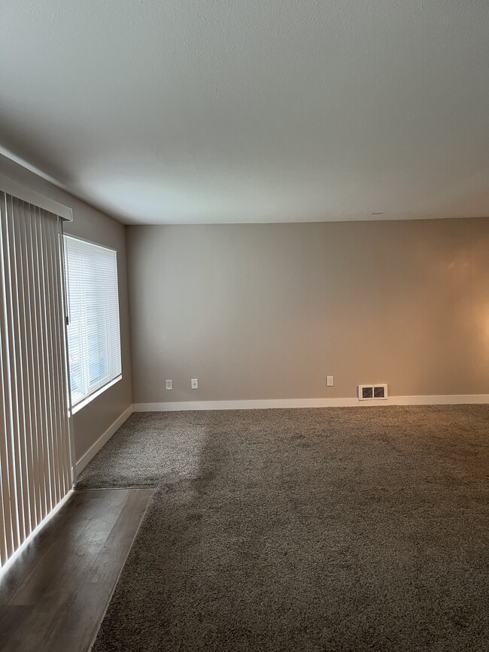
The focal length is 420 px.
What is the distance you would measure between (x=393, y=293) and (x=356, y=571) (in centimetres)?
375

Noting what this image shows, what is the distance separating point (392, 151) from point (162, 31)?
170cm

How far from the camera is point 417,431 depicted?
14.4 ft

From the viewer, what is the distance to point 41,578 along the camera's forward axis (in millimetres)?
2225

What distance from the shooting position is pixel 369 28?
1364 millimetres

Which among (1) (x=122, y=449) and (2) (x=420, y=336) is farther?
(2) (x=420, y=336)

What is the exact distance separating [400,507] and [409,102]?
243 cm

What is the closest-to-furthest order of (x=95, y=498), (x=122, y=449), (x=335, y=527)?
(x=335, y=527)
(x=95, y=498)
(x=122, y=449)

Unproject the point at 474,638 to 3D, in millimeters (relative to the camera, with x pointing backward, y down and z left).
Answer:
(-1771, 1307, -960)

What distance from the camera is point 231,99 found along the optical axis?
1828 mm

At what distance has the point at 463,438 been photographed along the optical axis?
4.13 meters

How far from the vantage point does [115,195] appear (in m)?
3.55

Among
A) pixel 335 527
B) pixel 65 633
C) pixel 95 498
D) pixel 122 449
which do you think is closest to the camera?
pixel 65 633

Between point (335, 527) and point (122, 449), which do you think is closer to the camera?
point (335, 527)

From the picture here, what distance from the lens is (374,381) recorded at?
5391mm

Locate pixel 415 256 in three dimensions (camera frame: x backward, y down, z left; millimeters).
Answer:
(-5281, -871, -2131)

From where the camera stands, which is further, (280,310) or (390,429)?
(280,310)

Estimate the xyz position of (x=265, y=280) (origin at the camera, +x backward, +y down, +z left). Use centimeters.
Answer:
(-530, -56, -27)

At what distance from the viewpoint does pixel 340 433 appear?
4.38m

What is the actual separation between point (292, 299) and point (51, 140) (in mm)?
3518

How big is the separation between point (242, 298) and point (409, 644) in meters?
3.99

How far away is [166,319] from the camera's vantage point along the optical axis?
5289 millimetres

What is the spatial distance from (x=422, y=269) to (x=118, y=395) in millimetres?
3961
